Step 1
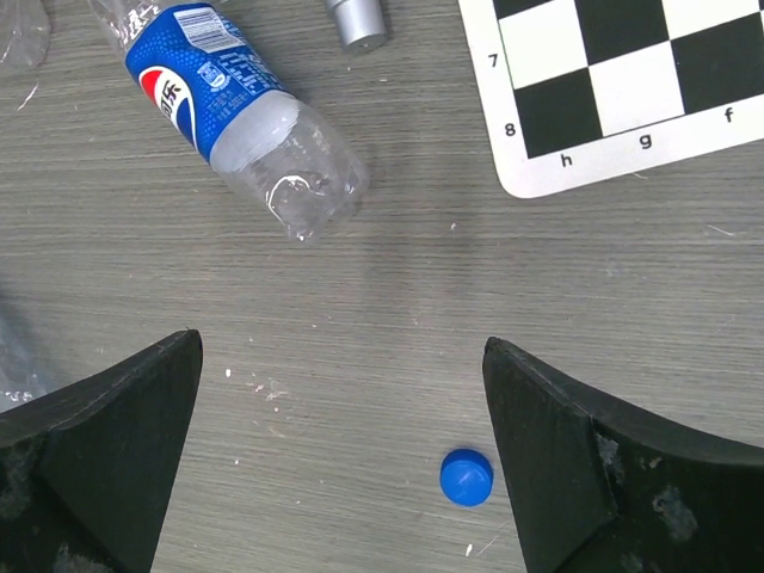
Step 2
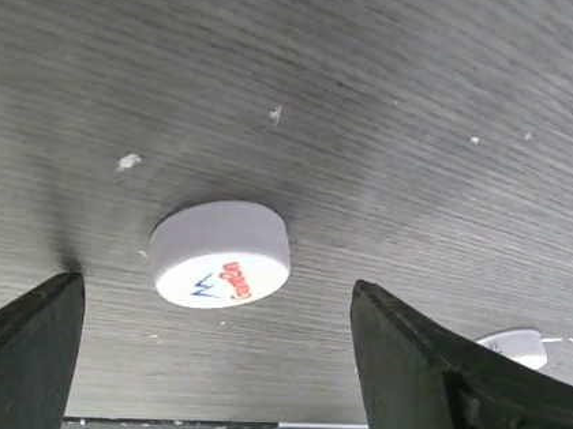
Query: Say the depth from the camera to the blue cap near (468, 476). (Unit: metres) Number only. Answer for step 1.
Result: 0.292
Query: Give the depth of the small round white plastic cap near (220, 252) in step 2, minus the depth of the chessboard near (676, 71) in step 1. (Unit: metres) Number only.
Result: -0.125
